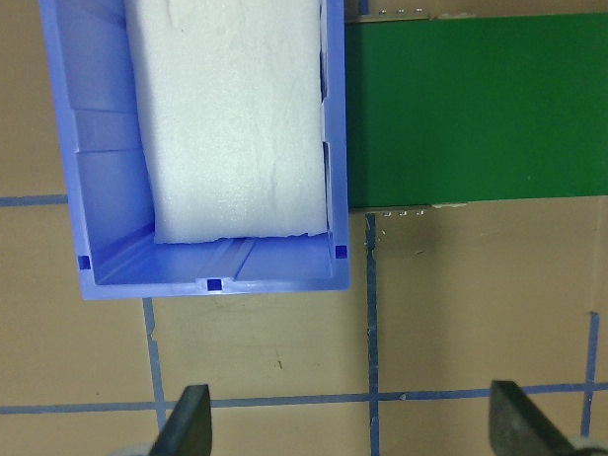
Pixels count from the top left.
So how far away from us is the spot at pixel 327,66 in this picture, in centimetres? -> The depth is 31.2 centimetres.
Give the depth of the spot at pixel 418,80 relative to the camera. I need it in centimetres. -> The depth is 37.4 centimetres.
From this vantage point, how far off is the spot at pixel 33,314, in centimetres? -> 49.5 centimetres, roughly.
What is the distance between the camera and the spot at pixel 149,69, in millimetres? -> Its depth is about 412 millimetres.
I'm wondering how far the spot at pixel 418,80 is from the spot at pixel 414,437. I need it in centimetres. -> Close to 38.8 centimetres.
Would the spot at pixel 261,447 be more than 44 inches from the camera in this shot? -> no
